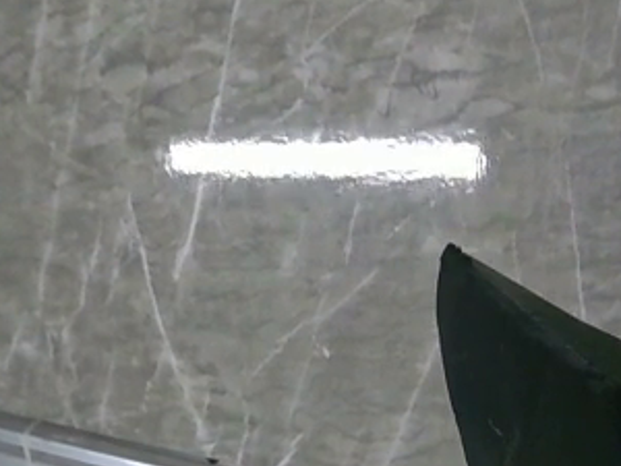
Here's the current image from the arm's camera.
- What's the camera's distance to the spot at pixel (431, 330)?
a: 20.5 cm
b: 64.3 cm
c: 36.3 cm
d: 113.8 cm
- c
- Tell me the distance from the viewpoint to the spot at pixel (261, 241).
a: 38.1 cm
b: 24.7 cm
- a
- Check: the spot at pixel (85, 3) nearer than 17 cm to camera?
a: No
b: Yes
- a
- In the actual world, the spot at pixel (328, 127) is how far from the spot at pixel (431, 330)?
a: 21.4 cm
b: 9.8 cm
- b
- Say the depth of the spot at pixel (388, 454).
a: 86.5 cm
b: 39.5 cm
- b
